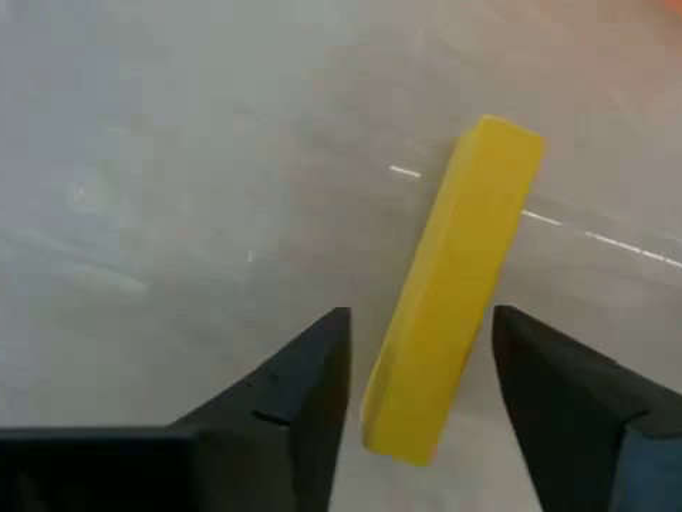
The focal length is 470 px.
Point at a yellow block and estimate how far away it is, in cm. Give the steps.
Location: (469, 229)
Edge pixels: (387, 454), (509, 123)
Size in the image = sqrt((509 - 387)**2 + (454 - 123)**2) = 353 px
Real size ~ 7.5 cm
Depth = focal length * real size / size in the image = 470 * 7.5 / 353 = 10.0 cm
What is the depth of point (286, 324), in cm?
12.8
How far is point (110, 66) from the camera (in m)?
0.122
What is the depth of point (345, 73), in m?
0.127
